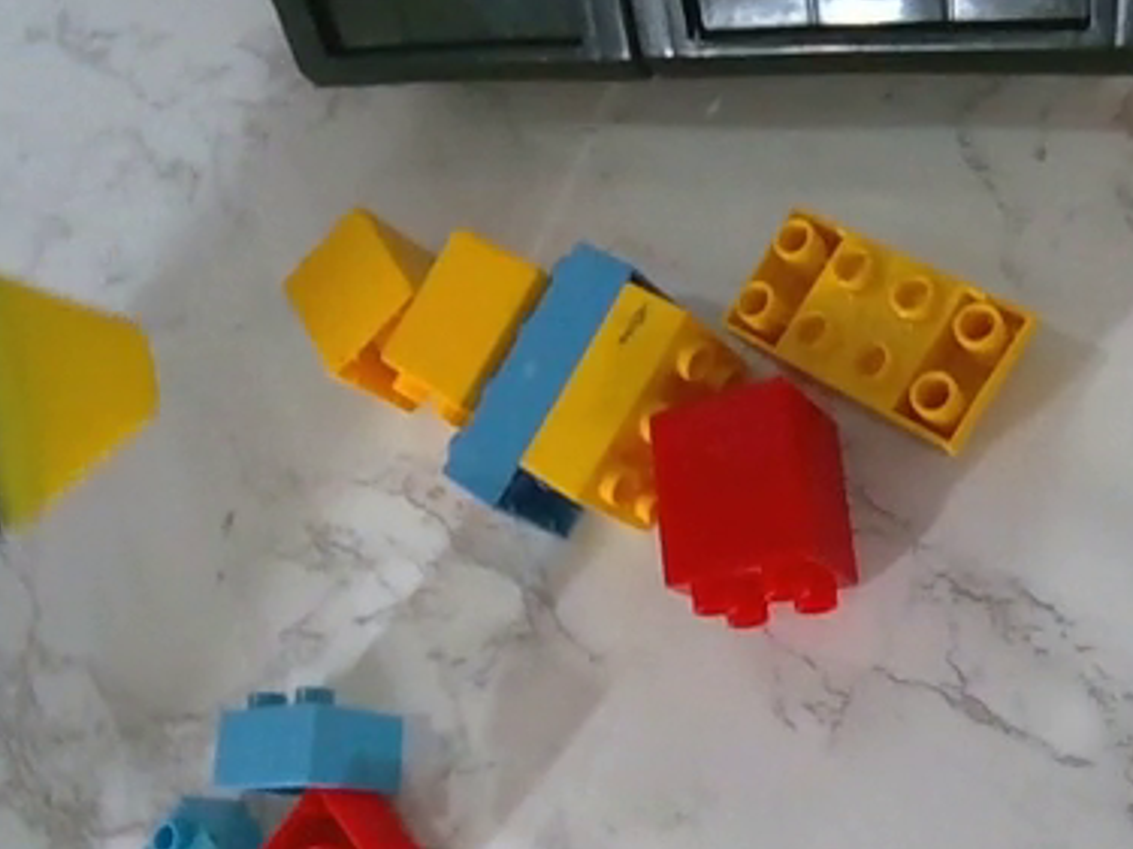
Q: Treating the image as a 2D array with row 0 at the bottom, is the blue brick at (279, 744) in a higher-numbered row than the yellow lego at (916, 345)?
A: No
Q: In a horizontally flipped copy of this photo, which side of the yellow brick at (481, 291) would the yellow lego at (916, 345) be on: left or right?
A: Left
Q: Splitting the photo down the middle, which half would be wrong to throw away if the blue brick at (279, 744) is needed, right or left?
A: Left
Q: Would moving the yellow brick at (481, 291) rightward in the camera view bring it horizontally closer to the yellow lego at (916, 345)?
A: Yes
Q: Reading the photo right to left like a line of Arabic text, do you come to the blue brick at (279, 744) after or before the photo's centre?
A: After
